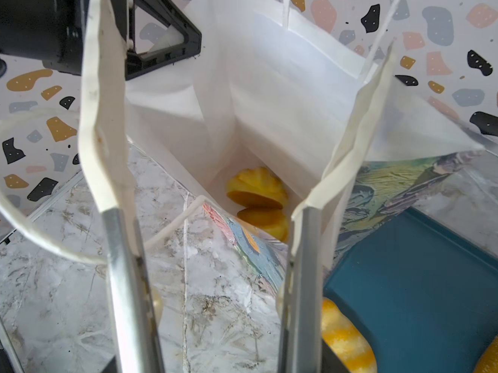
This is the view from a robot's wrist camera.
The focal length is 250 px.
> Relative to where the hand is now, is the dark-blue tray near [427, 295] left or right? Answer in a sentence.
Pretty sure it's right.
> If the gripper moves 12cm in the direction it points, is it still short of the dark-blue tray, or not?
yep
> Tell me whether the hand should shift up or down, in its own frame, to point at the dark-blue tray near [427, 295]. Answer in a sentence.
Shift down.
